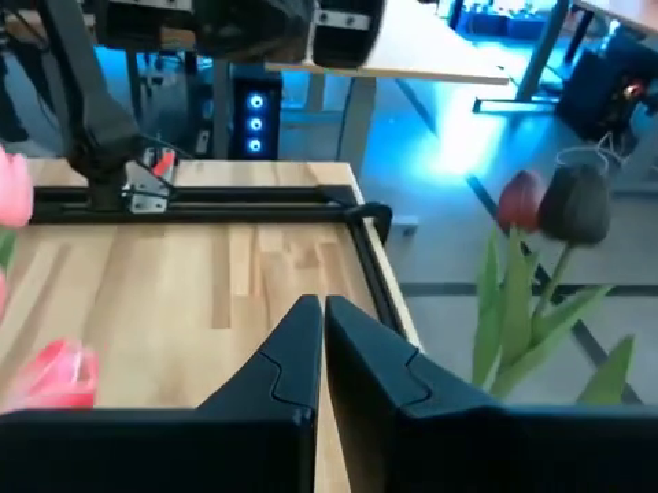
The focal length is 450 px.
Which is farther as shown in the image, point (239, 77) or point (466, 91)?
point (466, 91)

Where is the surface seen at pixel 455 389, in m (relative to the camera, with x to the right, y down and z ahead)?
(0.018, 0.020, 0.066)

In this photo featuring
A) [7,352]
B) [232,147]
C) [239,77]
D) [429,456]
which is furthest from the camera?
[232,147]

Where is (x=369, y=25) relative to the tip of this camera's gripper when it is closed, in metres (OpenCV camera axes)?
(0.027, -0.171, 0.200)

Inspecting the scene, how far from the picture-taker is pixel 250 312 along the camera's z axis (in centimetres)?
55.1

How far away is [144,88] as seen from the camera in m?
2.75

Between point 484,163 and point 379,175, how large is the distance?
705mm

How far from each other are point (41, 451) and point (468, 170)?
9.171 feet

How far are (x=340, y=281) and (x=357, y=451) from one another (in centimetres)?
53.5

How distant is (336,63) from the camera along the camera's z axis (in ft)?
1.05

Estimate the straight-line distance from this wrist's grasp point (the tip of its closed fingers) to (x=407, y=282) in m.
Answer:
1.79

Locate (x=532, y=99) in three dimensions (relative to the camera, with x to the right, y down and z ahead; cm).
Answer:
(150.7, -110.1, 344.8)

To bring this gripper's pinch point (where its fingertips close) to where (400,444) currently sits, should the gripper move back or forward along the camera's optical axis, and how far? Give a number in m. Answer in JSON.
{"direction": "back", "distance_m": 0.048}

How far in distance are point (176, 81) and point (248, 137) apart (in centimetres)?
99.3

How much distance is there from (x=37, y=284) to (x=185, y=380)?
0.811 ft

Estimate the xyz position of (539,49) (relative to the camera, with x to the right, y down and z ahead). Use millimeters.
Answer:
(1498, -1412, 3309)

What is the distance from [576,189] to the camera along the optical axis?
26.0 centimetres

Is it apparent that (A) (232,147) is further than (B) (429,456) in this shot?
Yes

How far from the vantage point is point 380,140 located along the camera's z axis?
2.85 metres

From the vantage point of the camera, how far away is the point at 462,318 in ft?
5.77

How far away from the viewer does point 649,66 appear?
113.16 inches

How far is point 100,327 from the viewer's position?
500mm

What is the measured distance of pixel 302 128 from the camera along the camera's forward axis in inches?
110.10

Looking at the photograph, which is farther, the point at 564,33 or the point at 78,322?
the point at 564,33

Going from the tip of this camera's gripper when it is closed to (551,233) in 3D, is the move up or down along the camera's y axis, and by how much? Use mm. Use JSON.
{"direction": "up", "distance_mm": 25}

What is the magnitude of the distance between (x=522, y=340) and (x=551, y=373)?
5.032 ft

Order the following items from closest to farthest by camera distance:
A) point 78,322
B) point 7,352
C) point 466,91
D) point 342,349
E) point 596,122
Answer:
point 342,349 → point 7,352 → point 78,322 → point 596,122 → point 466,91
